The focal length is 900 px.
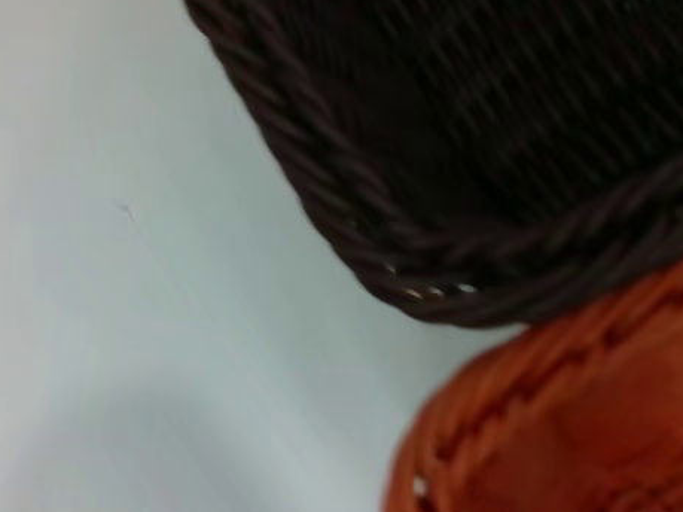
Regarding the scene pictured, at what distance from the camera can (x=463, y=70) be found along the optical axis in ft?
0.892

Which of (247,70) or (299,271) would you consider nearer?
(247,70)

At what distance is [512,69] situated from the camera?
0.881 feet

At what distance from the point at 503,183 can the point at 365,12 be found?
6.9cm

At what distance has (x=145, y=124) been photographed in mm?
295

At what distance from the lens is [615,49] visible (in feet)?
0.863

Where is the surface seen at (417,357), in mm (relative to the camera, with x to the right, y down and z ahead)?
(22, 30, 260)

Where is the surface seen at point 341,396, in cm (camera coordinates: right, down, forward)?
(0.0, 4.1, 26.2)

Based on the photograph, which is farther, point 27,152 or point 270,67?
point 27,152

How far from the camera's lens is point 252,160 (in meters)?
0.284

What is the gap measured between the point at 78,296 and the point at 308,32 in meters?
0.119

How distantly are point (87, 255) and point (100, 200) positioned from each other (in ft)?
0.061

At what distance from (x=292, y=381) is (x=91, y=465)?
68mm

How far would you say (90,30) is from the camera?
1.006ft

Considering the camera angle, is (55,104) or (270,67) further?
(55,104)

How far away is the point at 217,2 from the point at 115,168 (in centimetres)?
9.8

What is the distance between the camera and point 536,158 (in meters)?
0.261

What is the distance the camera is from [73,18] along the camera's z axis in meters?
0.309

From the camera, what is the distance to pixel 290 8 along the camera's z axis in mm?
224

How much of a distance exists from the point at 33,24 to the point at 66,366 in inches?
4.68

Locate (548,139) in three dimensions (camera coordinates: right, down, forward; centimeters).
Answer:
(5.9, -3.3, 26.2)
